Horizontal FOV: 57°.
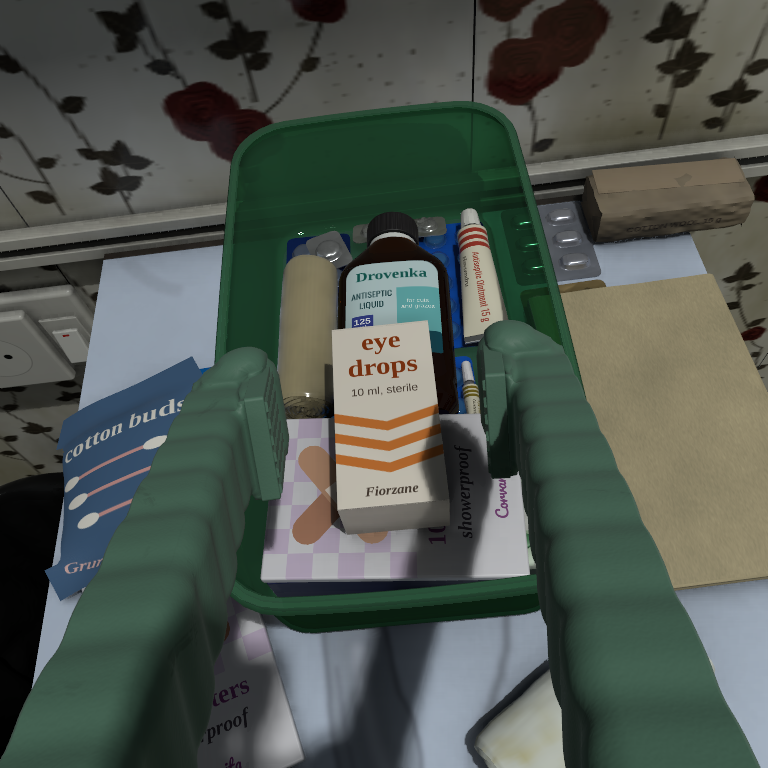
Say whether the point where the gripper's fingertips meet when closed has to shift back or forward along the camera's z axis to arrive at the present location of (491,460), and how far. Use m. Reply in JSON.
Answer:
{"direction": "back", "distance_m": 0.031}

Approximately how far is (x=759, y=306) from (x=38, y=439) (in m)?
0.663

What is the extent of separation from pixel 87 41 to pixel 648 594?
37.0 cm

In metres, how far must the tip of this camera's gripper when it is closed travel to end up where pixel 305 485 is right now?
0.098

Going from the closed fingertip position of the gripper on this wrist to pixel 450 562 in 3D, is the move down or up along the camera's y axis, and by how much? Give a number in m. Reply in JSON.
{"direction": "down", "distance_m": 0.069}

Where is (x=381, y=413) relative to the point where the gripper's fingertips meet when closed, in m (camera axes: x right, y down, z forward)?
(0.000, 0.008, 0.063)

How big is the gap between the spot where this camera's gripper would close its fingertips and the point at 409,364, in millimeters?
77

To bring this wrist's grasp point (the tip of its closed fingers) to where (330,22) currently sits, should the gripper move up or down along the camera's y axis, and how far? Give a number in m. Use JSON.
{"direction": "up", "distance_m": 0.186}

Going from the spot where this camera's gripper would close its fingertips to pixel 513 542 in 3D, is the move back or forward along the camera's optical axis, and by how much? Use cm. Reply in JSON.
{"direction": "forward", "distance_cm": 6.0}

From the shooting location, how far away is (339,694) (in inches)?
12.06

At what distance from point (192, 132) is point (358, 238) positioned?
0.113 meters

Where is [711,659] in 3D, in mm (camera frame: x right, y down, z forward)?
(140, 118, 301)

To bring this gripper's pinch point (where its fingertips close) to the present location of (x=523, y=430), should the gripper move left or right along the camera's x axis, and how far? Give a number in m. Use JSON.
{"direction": "right", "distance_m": 0.034}

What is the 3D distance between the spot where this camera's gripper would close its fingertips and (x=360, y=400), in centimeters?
6.8

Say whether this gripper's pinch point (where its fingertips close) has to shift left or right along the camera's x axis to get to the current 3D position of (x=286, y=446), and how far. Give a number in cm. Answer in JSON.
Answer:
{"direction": "left", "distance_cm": 3.1}

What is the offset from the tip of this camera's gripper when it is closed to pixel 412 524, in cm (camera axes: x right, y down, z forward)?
(1.3, 5.4, 6.2)

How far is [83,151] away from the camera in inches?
15.93

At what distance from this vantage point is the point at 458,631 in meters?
0.316

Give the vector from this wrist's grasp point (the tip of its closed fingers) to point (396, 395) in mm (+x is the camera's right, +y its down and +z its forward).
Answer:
(6, 0, 67)

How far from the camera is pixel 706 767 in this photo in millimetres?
73
